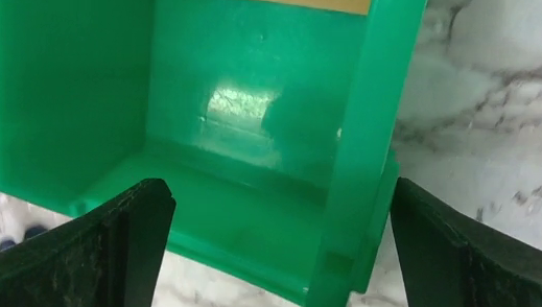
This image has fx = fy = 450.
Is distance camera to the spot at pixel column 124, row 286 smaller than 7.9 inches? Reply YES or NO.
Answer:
YES
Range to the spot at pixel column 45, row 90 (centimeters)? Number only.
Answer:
15
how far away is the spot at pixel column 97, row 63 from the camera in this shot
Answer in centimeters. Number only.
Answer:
17
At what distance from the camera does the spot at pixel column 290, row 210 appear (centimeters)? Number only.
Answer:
18
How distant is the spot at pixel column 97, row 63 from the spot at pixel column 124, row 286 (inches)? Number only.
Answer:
4
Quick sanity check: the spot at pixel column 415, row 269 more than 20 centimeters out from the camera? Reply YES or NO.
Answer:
NO
